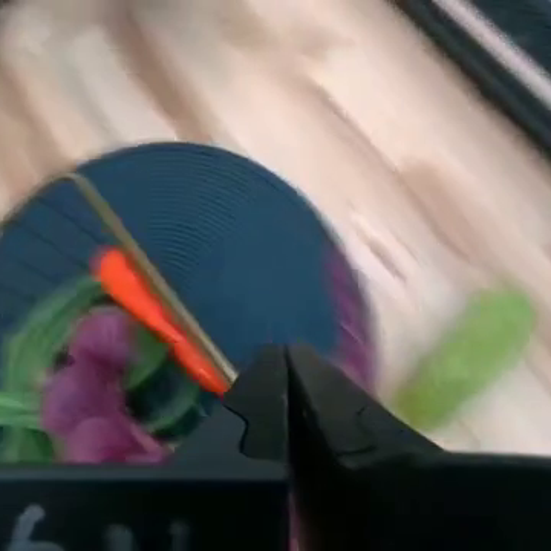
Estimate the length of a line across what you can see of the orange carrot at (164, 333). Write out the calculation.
Actual size ≈ 13.7 cm
Opposite edges: (101, 255), (210, 391)
Apparent size = √((210 − 101)² + (391 − 255)²) = 174 px
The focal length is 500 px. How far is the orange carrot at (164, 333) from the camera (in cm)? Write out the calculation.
Distance from the camera = focal length × actual size ÷ apparent size = 500 × 13.7 ÷ 174 = 39.4 cm
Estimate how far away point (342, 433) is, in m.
0.066
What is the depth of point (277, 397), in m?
0.077
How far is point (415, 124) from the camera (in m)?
0.415
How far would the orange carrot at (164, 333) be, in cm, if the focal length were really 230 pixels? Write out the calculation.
Distance from the camera = focal length × actual size ÷ apparent size = 230 × 13.7 ÷ 174 = 18.1 cm
